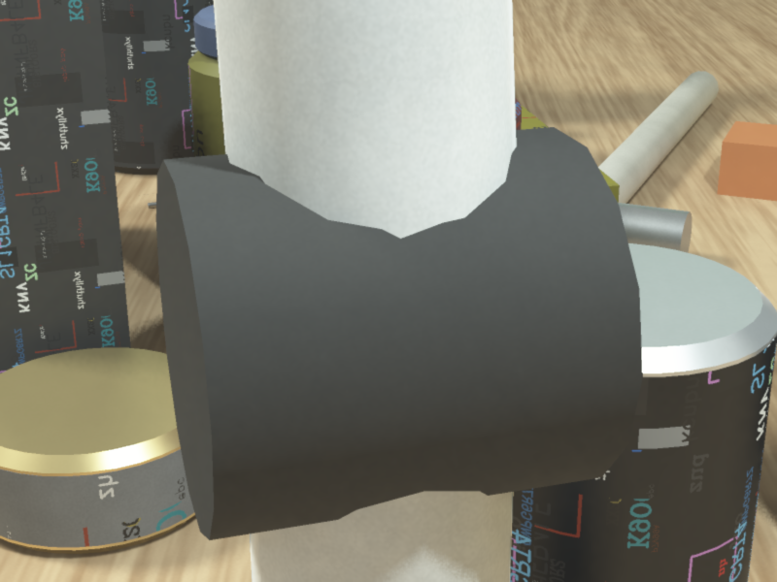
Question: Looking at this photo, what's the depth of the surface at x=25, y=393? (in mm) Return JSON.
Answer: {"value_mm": 421}

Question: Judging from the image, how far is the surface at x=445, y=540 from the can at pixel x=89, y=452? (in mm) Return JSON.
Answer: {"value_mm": 215}

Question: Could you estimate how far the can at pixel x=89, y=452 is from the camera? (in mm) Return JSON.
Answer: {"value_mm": 384}

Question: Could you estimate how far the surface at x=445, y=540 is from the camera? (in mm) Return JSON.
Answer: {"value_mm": 193}

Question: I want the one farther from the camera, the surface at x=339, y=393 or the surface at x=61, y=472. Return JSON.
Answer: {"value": "surface at x=61, y=472"}

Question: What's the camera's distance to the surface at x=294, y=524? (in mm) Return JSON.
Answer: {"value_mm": 188}

